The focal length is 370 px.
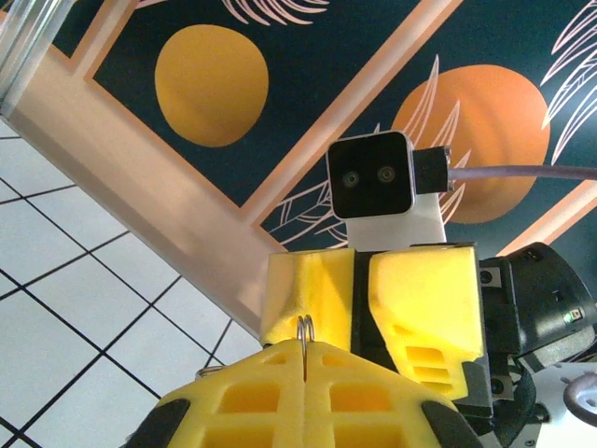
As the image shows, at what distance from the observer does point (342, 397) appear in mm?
72

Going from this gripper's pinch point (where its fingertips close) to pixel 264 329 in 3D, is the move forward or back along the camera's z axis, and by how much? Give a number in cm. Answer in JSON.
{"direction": "forward", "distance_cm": 2.9}

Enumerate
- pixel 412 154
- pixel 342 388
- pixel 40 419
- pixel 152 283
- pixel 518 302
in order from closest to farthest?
pixel 342 388, pixel 412 154, pixel 518 302, pixel 40 419, pixel 152 283

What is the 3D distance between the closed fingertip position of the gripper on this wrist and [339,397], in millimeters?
23

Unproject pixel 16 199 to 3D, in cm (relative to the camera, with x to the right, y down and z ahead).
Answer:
(-33.3, -3.2, 43.3)

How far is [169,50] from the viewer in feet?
1.81

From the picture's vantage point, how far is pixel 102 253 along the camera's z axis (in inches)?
18.41

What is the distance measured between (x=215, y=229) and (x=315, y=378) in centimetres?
56.7

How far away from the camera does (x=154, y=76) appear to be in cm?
56.4

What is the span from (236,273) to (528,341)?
0.49 metres

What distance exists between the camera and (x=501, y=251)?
0.58 m

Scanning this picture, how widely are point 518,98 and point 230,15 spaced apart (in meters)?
0.43

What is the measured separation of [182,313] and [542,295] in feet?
1.36

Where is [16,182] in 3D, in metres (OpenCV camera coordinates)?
(-0.347, -0.054, 0.452)

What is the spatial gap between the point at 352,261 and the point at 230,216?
476 millimetres

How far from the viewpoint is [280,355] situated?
0.08 meters

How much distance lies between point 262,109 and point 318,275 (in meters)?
0.48

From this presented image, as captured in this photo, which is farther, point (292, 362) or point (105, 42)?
point (105, 42)

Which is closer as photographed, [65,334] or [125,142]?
[65,334]

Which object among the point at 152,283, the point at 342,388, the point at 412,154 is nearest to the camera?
the point at 342,388

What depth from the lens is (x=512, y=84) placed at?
0.51 m

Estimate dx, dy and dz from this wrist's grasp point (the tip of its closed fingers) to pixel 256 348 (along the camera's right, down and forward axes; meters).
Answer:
(-0.062, 0.148, 0.455)

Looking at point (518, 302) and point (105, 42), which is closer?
point (518, 302)

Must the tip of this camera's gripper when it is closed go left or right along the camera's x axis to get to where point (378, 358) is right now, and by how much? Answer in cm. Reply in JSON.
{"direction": "right", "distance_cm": 3.4}

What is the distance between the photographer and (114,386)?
0.35 meters

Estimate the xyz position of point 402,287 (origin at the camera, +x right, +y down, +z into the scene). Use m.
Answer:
(0.028, 0.017, 0.099)

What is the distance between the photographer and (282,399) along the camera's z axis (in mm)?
65
